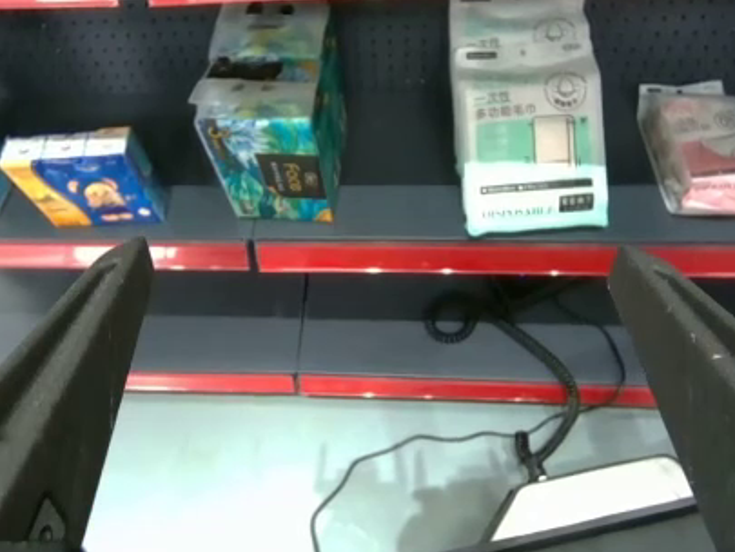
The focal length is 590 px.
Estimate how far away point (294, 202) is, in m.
0.742
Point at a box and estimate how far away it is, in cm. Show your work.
Position in the image: (80, 173)
Edge pixels: (14, 181), (152, 174)
Apparent span = sqrt((152 - 14)^2 + (181 - 174)^2) = 138 px
True span ≈ 16.3 cm
Depth = focal length * true span / apparent span = 590 * 16.3 / 138 = 69.7 cm
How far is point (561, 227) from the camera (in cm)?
73.4
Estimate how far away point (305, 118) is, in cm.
61.8
